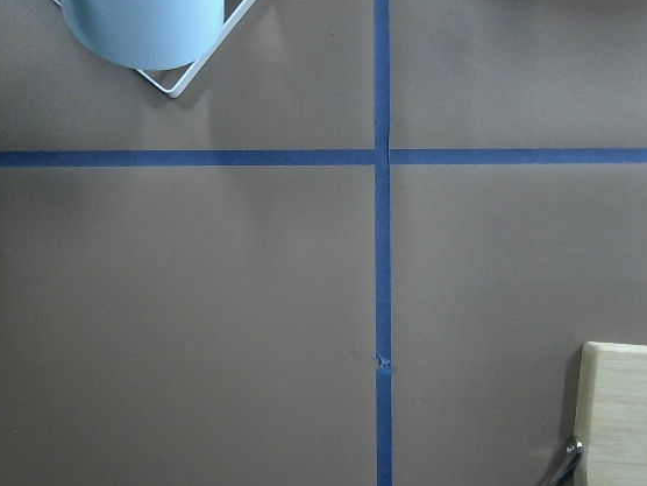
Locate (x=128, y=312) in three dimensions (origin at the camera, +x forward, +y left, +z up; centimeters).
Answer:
(34.3, 12.5, -4.5)

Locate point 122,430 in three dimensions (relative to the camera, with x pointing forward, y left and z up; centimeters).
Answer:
(34.5, 12.9, -12.1)

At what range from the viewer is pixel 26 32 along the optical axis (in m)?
0.335

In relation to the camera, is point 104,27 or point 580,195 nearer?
point 104,27

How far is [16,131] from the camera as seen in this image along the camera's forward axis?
0.336 meters

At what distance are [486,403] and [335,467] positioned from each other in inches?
4.23

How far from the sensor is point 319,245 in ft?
1.147

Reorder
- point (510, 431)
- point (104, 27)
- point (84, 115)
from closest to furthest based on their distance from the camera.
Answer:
1. point (104, 27)
2. point (84, 115)
3. point (510, 431)

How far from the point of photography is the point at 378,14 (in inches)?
13.70

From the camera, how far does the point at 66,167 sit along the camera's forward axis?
13.32 inches

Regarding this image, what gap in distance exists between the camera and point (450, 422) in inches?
14.08

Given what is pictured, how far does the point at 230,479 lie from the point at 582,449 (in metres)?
0.228

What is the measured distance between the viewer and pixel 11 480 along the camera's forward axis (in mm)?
341

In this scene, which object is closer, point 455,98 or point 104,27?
point 104,27

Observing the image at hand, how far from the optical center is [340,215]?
0.350m

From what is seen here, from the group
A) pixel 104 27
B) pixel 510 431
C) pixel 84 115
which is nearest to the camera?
pixel 104 27

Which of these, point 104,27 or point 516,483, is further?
point 516,483

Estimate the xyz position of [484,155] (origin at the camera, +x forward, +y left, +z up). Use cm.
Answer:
(35.5, -10.4, 5.7)

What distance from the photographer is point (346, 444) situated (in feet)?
1.161

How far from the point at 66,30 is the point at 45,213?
11.6cm

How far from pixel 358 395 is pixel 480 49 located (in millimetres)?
237

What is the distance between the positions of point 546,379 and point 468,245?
0.103 meters

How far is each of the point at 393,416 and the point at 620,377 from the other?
0.146 m
